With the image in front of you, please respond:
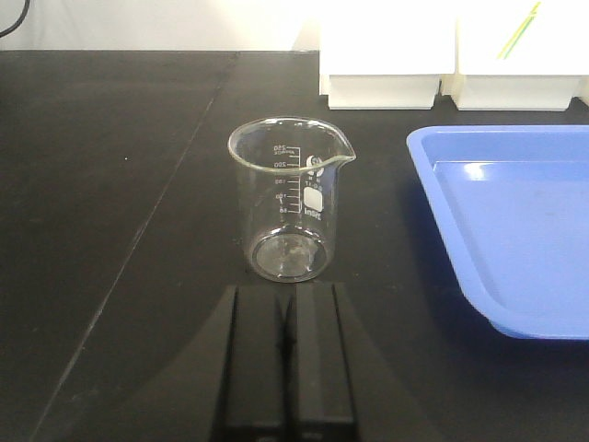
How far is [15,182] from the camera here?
17.55 inches

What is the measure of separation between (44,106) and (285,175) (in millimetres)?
479

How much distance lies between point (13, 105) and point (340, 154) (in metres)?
0.53

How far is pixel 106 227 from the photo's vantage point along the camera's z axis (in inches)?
15.01

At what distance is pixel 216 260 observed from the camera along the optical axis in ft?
1.13

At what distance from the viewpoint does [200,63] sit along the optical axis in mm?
747

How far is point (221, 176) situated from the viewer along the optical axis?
1.462 feet

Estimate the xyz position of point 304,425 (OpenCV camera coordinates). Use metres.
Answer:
(0.003, 0.034, 0.069)

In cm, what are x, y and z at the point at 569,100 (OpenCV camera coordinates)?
(34.1, -11.9, 53.8)

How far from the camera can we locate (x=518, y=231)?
1.165ft

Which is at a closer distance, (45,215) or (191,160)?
(45,215)

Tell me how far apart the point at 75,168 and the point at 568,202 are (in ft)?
1.52

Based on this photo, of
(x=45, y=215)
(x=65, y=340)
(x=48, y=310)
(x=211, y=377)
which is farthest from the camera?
(x=45, y=215)

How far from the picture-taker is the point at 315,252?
0.34 metres

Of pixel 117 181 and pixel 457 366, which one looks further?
pixel 117 181

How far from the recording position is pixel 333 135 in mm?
298

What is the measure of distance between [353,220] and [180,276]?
0.15 meters
